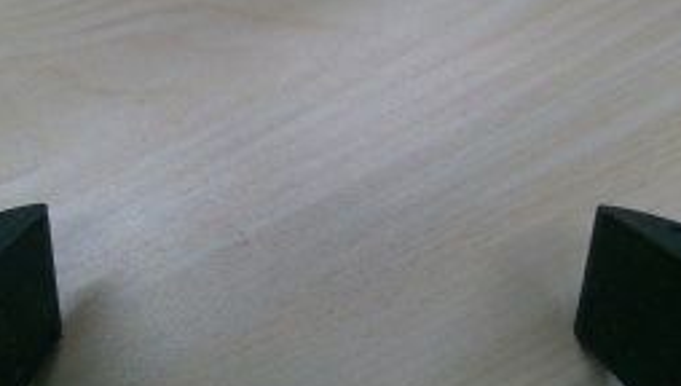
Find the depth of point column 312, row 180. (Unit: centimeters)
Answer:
15.4 centimeters.
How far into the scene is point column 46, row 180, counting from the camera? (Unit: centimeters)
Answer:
That's 14.3 centimeters.
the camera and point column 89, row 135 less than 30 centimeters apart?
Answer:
yes
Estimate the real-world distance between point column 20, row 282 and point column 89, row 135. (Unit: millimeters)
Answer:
Best guess: 75 millimeters.
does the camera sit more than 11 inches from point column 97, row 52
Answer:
no
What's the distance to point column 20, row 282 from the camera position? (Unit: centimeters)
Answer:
It's about 8.5 centimeters away.
